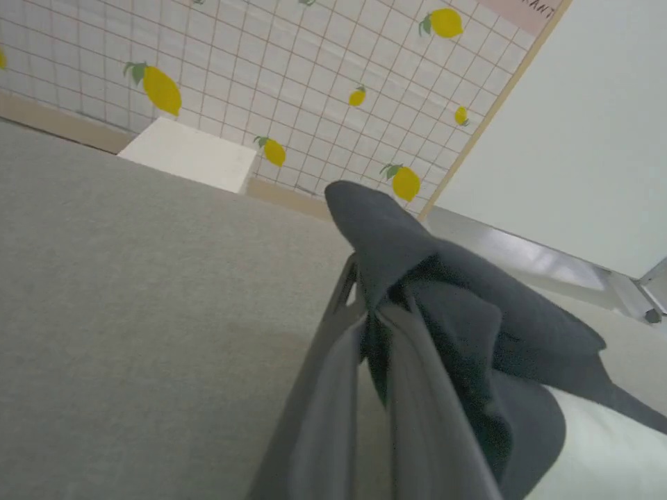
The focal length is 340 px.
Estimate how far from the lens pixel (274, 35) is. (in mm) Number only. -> 627
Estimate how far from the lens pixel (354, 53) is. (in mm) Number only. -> 640
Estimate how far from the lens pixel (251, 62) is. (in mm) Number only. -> 660
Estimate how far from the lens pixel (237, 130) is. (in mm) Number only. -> 754
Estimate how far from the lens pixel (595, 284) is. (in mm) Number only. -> 1300
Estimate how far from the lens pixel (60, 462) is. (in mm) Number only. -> 150
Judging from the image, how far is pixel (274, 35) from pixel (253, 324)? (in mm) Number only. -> 601
